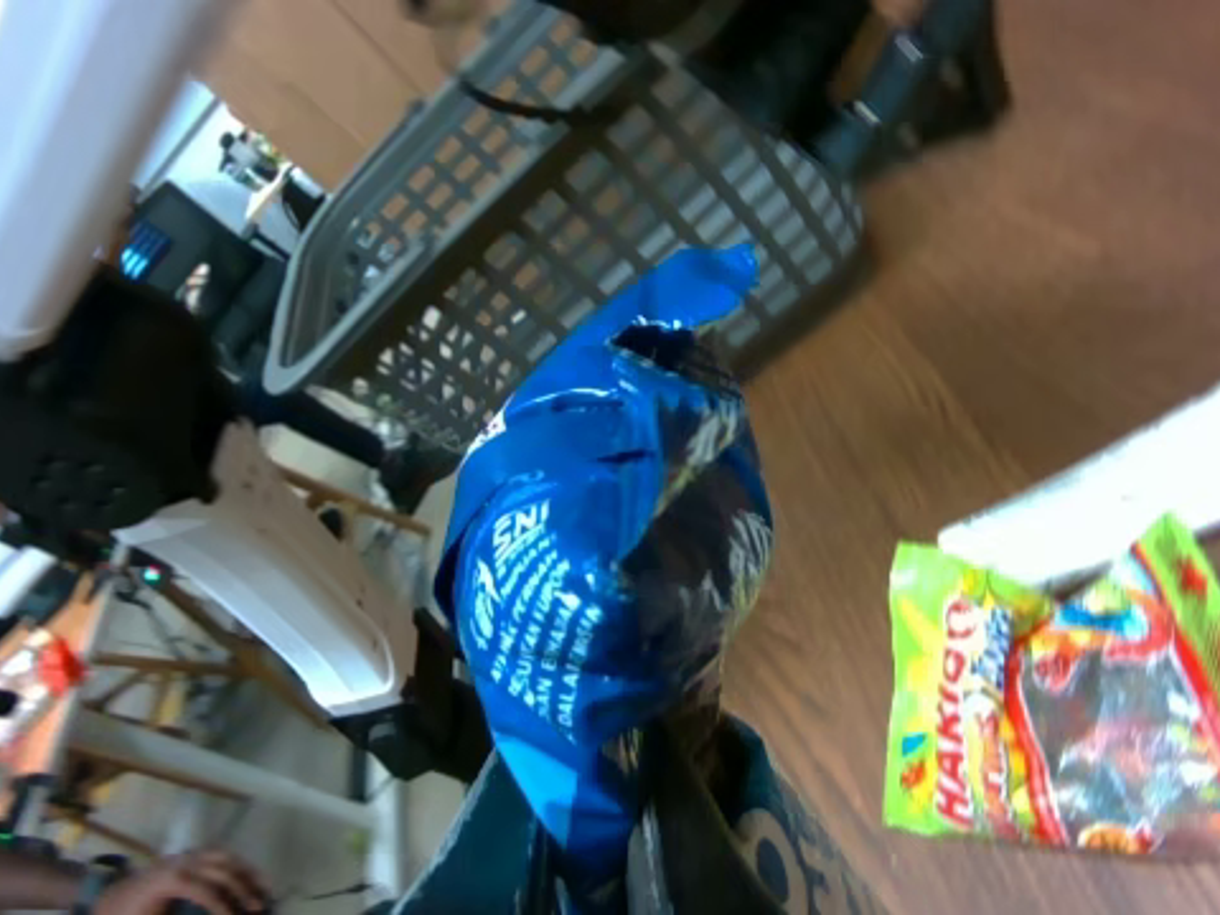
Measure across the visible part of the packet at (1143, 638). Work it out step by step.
Physical size ≈ 13.7 cm
Edge pixels: (1122, 852), (1156, 521)
Size in the image = sqrt((1156 - 1122)^2 + (852 - 521)^2) = 333 px
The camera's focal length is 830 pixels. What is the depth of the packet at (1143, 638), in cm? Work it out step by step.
Distance from the camera = focal length * physical size / size in the image = 830 * 13.7 / 333 = 34.1 cm
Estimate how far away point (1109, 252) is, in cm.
51.0
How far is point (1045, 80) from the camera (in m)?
0.627
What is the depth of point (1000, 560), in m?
0.410
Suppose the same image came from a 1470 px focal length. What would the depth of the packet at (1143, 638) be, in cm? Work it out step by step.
Distance from the camera = focal length * physical size / size in the image = 1470 * 13.7 / 333 = 60.5 cm
